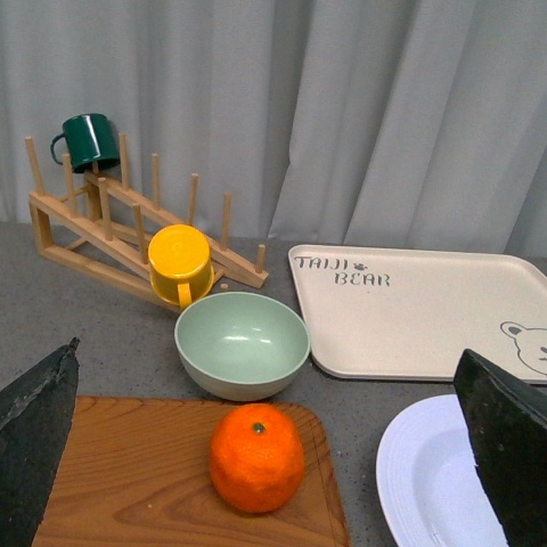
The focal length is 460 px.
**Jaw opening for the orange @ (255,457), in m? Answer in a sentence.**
Edge to edge, the orange @ (255,457) spans 0.071m.

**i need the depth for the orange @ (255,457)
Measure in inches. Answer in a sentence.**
The orange @ (255,457) appears at a camera distance of 12.6in.

